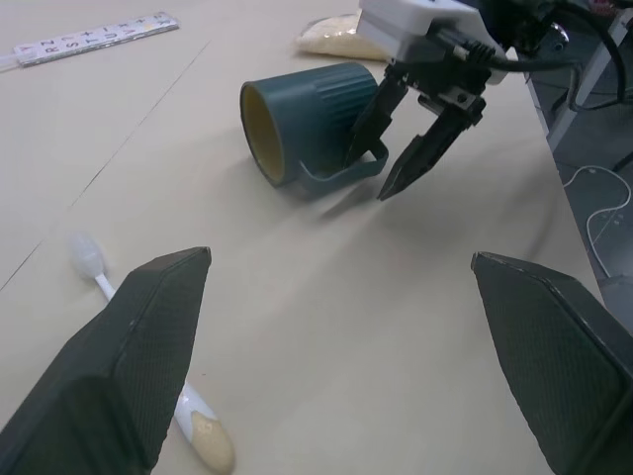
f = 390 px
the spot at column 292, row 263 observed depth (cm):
27.1
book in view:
No.
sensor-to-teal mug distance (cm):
27.7
